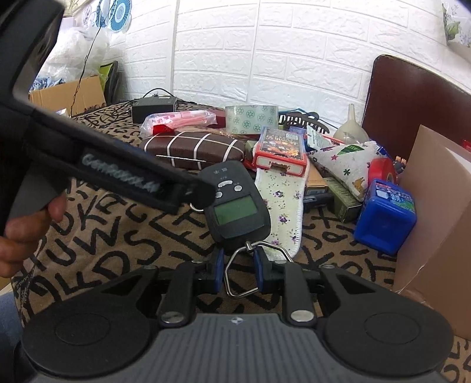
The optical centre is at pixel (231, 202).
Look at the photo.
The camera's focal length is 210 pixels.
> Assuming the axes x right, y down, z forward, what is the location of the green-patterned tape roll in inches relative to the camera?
(0.4, -4.1, 11.2)
